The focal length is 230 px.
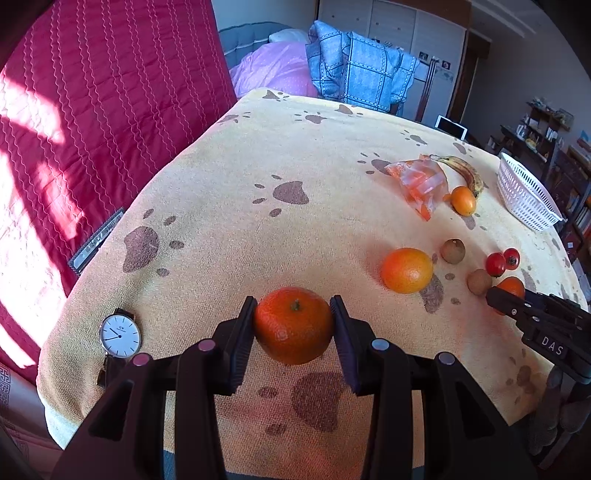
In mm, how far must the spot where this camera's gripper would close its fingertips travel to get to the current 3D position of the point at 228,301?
55

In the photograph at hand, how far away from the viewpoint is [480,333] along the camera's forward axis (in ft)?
0.491

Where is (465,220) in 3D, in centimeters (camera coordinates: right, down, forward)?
(23.9, -3.3, 24.9)

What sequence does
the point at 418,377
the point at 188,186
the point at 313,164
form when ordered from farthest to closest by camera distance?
the point at 313,164 > the point at 188,186 > the point at 418,377

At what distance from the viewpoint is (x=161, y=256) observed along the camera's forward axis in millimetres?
168

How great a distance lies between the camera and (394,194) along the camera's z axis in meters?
0.264

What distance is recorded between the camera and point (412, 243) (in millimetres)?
214

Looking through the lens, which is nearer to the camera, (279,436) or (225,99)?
(279,436)

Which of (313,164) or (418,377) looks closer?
(418,377)

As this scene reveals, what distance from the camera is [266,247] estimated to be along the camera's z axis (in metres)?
0.192

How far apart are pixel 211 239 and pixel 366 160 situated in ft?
0.817

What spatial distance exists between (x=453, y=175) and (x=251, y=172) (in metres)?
0.349

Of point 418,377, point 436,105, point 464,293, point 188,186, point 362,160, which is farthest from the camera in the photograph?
point 436,105

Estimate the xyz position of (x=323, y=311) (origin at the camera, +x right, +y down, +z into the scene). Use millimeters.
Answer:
(14, 31, 100)

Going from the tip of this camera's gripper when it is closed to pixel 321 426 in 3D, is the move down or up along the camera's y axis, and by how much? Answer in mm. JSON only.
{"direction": "down", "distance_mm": 79}

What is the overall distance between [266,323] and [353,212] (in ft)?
0.567

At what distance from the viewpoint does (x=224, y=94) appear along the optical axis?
86.1cm

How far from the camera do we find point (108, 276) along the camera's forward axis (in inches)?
5.42

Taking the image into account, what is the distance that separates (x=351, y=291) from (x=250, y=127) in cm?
29.6

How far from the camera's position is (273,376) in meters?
0.131

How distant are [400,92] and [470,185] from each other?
629 millimetres

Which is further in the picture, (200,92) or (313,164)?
(200,92)

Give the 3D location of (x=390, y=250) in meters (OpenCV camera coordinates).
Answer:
(0.093, 0.007, 0.206)

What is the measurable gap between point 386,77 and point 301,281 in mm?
782

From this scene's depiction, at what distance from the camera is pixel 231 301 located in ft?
0.517

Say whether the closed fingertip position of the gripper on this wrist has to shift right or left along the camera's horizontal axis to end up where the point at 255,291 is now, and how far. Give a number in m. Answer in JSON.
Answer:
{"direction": "left", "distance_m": 0.028}

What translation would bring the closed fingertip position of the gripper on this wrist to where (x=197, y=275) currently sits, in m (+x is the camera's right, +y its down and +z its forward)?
(-0.074, -0.011, 0.034)
